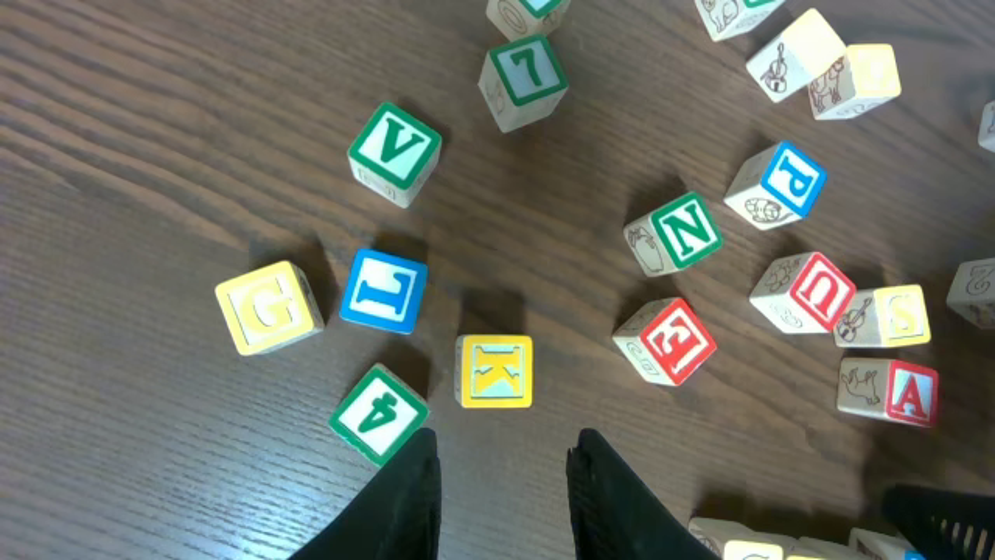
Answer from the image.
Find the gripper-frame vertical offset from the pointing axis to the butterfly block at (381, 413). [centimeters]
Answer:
6.5 down
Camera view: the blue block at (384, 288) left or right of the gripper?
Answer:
left
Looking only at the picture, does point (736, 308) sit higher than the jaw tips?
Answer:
Yep
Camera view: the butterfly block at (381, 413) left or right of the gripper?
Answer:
left
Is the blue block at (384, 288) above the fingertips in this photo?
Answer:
Yep
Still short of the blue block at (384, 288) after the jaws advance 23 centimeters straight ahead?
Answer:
Nope
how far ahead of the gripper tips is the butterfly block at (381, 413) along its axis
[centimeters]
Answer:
8.7
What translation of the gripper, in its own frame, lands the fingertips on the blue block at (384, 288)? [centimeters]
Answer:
4.7 left, 2.2 down, 11.4 forward
